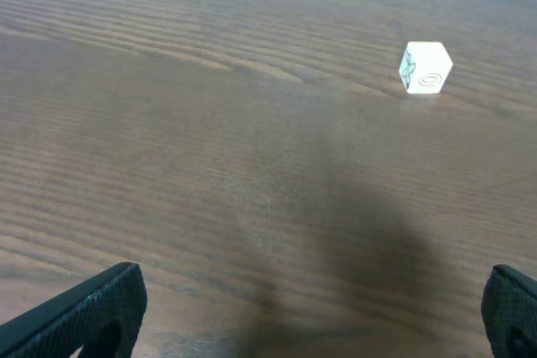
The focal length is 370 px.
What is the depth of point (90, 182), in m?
0.235
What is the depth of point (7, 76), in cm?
28.5
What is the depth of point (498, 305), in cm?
8.8
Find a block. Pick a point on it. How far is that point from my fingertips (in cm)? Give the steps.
Where the fingertips would meet: at (308, 284), depth ≈ 9.5 cm
Block: at (426, 64), depth ≈ 29.2 cm
Forward = object depth - fingertip depth = 29.2 - 9.5 = 19.7 cm
Right of the fingertips ≈ 9.1 cm
Down from the fingertips ≈ -10.3 cm
Total distance = √(forward² + right² + down²) = √(19.7² + 9.1² + (-10.3)²) = 24.0 cm
